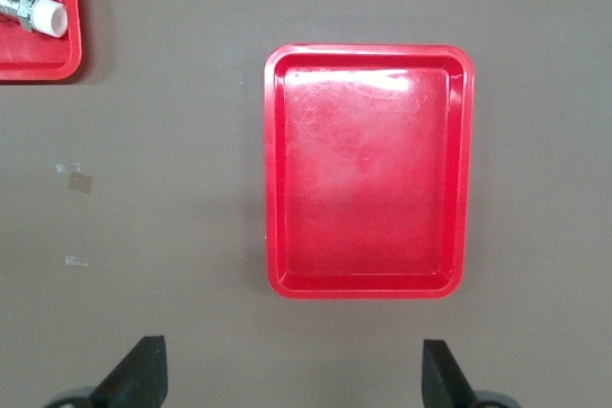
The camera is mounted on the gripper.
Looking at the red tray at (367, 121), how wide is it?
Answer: The width of the red tray at (367, 121) is 261 mm.
